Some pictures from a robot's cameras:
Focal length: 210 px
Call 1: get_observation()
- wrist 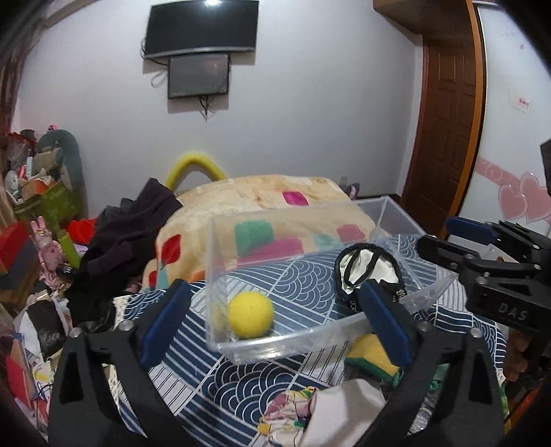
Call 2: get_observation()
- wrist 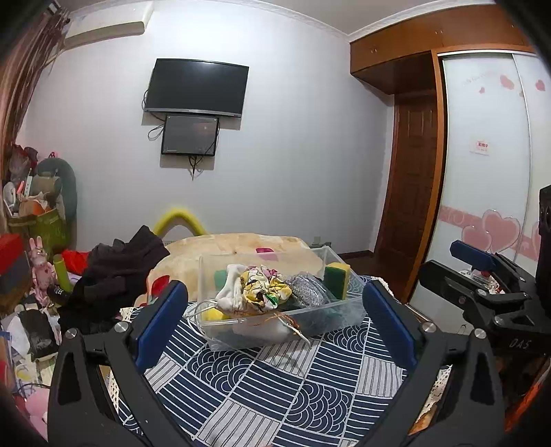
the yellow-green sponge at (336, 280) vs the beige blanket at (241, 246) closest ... The yellow-green sponge
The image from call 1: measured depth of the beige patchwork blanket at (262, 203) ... 2.3 ft
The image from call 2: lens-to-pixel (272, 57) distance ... 4.6 ft
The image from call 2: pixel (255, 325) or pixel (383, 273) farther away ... Pixel (383, 273)
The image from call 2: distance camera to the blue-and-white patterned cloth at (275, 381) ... 0.7 ft
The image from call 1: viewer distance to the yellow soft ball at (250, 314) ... 0.6 ft
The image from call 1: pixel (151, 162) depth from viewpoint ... 4.1 ft
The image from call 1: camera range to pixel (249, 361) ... 0.6 ft
